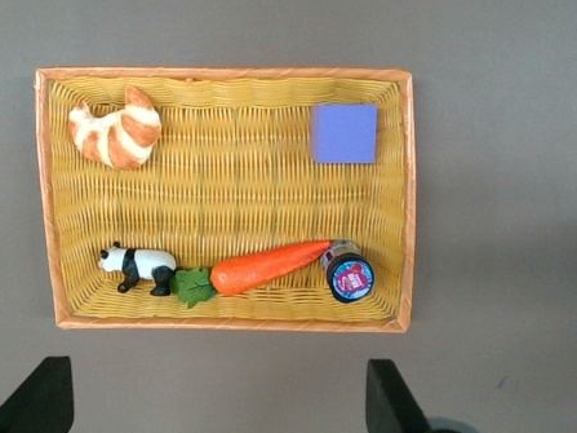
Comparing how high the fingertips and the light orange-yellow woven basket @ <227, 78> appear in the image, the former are lower.
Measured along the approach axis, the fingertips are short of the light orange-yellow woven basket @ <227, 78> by 37.8cm.
